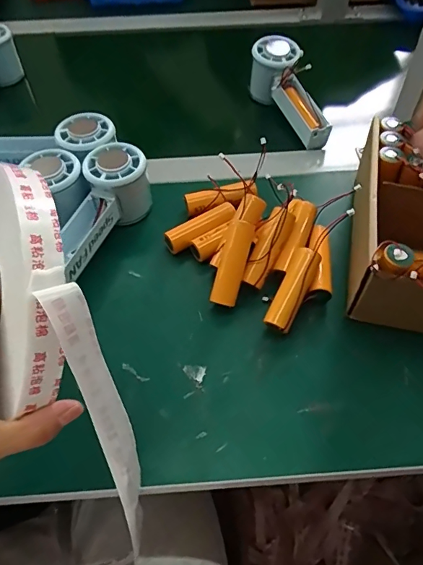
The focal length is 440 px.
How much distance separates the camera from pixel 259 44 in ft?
1.718

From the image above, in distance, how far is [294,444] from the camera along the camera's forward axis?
0.312 m

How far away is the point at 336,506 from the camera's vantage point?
0.732 meters

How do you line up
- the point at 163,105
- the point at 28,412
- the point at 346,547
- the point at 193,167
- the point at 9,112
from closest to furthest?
the point at 28,412 → the point at 193,167 → the point at 9,112 → the point at 346,547 → the point at 163,105

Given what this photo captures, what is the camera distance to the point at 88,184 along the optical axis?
1.337 feet

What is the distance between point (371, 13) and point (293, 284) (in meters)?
0.565

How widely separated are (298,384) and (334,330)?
0.198 feet

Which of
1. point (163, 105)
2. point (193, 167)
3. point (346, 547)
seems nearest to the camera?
point (193, 167)

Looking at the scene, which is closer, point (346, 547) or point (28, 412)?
point (28, 412)

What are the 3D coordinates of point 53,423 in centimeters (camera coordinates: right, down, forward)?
(-8.4, 7.5, 23.3)

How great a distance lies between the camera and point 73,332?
0.211 metres

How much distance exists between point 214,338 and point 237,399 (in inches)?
2.25

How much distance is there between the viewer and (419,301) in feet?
1.135

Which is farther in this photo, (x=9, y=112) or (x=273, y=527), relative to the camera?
(x=273, y=527)

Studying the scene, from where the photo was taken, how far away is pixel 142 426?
1.074 ft

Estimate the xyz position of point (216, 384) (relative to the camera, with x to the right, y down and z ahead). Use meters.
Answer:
(0.004, 0.079, 0.341)

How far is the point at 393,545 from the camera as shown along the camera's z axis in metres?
0.762

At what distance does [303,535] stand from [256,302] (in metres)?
0.547

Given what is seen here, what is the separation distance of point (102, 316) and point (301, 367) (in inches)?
6.70

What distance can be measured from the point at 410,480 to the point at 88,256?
27.87 inches

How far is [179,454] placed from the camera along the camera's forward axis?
31.1 centimetres

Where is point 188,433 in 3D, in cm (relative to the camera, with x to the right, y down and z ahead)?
(-1.7, 11.0, 31.9)

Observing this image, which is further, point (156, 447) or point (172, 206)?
point (172, 206)
